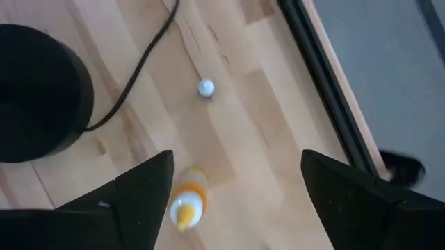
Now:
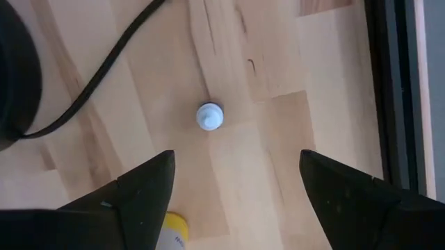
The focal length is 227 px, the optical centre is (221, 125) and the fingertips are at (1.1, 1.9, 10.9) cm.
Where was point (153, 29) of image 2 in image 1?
[161, 49]
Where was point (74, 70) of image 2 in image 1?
[114, 84]
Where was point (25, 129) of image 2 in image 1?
[86, 125]
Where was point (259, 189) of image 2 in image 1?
[249, 139]
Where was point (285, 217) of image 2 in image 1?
[273, 158]
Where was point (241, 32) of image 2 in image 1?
[215, 41]
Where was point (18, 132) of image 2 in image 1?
[82, 128]
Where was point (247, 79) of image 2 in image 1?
[224, 66]
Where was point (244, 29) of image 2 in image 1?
[216, 39]
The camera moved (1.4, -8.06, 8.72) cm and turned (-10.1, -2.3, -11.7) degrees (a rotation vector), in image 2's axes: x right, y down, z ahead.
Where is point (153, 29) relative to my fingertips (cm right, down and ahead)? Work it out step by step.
Same point in image 1: (161, 49)
Lens distortion: small
Corrected for the turn = (161, 49) rotated by (10.1, 2.3, 11.7) degrees = (188, -9)
Disparity in y = -9 - 29 = -38 px
Pixels from centre = -9 - 125 = -134 px
Depth = (focal length * move down - pixels from centre * move ahead) / disparity = (227 * (-8.06) - (-134) * 8.72) / (-38) = (-1829.62 - (-1168.48)) / (-38) = -661.14 / (-38) = 17.4 cm
Right of the camera = (x - centre x) * depth / focal length = (153 - 221) * 17.4 / 227 = -5.2 cm
Down from the camera = (y - centre y) * depth / focal length = (29 - 125) * 17.4 / 227 = -7.4 cm
From the fingertips = (right, down, depth) - fingertips = (-5.2, -7.4, 17.4) - (1.1, 1.9, 10.9) = (-6.3, -9.3, 6.5) cm
Between the fingers? no
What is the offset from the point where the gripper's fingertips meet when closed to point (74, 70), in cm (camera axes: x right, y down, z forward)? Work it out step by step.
Same point in image 1: (114, 84)
Lens distortion: small
Corrected for the turn = (114, 84) rotated by (10.1, 2.3, 11.7) degrees = (134, 21)
Disparity in x = 134 - 74 = 60 px
Pixels from centre = 134 - 221 = -87 px
Depth = (focal length * move right - pixels from centre * move ahead) / disparity = (227 * 1.4 - (-87) * 8.72) / 60 = (317.8 - (-758.64)) / 60 = 1076.44 / 60 = 17.9 cm
Right of the camera = (x - centre x) * depth / focal length = (74 - 221) * 17.9 / 227 = -11.6 cm
Down from the camera = (y - centre y) * depth / focal length = (70 - 125) * 17.9 / 227 = -4.3 cm
From the fingertips = (right, down, depth) - fingertips = (-11.6, -4.3, 17.9) - (1.1, 1.9, 10.9) = (-12.7, -6.2, 7.0) cm
Between the fingers? no
